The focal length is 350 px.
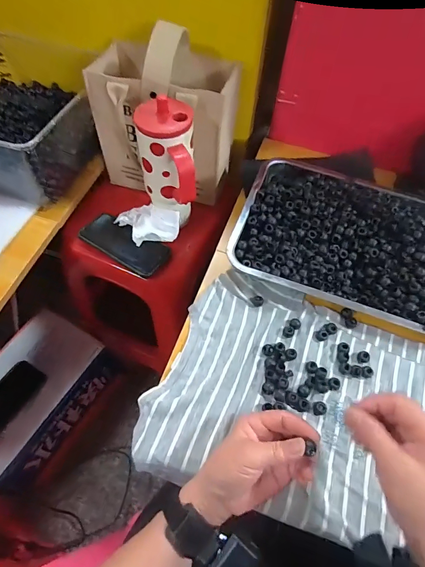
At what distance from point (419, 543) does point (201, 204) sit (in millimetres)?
588

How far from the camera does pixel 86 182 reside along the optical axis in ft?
2.236

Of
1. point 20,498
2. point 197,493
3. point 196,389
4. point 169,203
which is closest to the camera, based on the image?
point 197,493

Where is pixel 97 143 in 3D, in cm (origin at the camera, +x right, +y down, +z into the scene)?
(-22.3, -27.0, 68.1)

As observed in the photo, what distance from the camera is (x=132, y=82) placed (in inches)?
21.53

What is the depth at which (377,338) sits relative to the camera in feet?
1.571

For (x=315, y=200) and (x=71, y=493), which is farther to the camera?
(x=71, y=493)

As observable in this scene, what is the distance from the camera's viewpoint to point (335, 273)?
0.512 meters

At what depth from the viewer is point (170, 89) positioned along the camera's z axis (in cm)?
54.4

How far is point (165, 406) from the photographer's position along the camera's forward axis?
0.425 meters

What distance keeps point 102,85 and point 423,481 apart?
65.0 centimetres

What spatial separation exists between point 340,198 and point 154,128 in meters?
0.300

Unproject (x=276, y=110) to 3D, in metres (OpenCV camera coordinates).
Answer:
(0.119, -0.319, 0.649)

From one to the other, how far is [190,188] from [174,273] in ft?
0.760

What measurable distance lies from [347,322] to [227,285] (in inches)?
6.87

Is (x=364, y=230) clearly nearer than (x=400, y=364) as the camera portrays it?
No

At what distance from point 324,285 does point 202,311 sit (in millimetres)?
181

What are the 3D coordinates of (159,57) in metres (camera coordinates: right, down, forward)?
(-0.079, -0.336, 0.523)

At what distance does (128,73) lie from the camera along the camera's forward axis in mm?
645

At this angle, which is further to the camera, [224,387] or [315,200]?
[315,200]

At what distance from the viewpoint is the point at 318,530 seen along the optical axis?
1.214ft

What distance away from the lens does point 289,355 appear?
45.8 cm

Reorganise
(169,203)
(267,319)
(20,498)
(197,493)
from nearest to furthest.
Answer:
1. (197,493)
2. (267,319)
3. (169,203)
4. (20,498)
